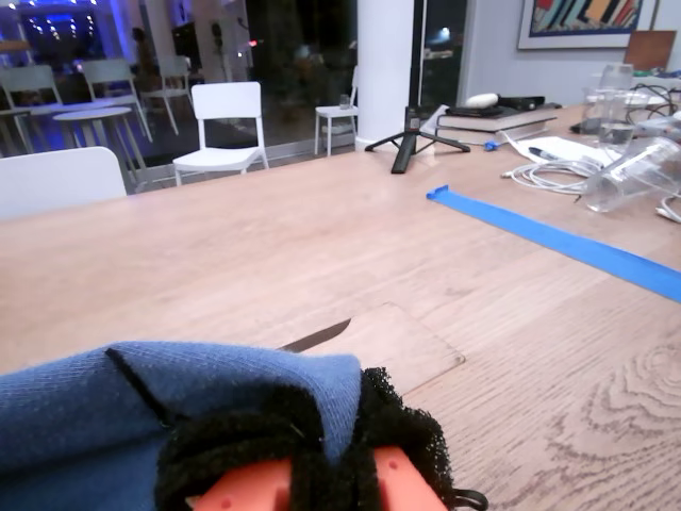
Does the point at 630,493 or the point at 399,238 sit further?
the point at 399,238

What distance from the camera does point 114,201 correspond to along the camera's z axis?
60.2 cm

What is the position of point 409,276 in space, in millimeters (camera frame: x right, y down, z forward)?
(88, 19, 321)

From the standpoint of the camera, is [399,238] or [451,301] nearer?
[451,301]

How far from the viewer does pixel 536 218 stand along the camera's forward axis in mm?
403

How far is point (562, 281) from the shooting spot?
29.4 cm

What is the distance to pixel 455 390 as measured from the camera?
20.7cm

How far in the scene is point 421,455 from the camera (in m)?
0.085

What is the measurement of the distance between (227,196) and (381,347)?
412mm

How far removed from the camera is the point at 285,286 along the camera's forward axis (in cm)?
32.1

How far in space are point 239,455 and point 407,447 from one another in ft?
0.130

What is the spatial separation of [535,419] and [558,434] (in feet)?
0.036

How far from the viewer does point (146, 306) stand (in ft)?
1.026

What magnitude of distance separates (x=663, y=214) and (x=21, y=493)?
571mm

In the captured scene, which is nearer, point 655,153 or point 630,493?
point 630,493

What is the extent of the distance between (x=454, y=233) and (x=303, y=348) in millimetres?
229

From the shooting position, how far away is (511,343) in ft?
0.775

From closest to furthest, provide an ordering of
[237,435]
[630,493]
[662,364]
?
1. [237,435]
2. [630,493]
3. [662,364]

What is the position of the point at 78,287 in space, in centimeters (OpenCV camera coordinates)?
(-22.6, 3.2, 35.1)

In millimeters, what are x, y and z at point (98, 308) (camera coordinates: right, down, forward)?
(-185, 46, 315)

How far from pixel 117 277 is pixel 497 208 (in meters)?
0.433

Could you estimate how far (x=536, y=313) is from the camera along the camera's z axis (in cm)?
26.1

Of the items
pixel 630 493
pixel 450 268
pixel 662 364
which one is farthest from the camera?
pixel 450 268
